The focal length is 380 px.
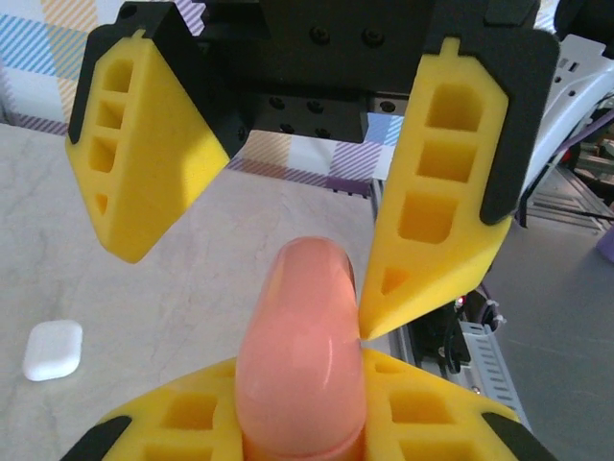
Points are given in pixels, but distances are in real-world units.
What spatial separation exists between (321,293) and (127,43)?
94mm

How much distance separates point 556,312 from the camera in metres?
0.554

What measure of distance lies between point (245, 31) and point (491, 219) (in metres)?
0.103

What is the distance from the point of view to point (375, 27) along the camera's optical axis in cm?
10.5

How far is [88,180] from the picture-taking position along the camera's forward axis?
0.357ft

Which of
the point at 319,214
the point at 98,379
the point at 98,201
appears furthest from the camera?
the point at 319,214

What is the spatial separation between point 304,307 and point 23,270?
49.0cm

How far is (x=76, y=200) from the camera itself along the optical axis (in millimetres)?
542

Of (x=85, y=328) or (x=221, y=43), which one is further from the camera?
(x=85, y=328)

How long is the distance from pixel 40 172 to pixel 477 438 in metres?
0.685

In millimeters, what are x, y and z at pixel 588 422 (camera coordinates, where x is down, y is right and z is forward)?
(215, 325, 423)

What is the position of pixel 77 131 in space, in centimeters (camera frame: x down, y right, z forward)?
(-3.0, -6.7, 11.2)

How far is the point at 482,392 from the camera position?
425 mm

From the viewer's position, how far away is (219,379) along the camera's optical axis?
7.2cm

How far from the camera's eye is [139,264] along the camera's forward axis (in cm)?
47.2

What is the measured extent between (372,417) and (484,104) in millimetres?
63

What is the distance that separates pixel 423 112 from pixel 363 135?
2.79 inches

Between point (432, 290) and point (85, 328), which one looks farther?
point (85, 328)

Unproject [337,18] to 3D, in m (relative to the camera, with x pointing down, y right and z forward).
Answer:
(-0.060, 0.010, 0.106)

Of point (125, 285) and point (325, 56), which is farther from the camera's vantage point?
point (125, 285)

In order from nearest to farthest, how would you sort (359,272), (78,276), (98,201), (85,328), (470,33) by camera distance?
(470,33)
(98,201)
(85,328)
(78,276)
(359,272)

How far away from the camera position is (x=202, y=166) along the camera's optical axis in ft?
0.463

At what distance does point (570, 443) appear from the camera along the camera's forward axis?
400mm
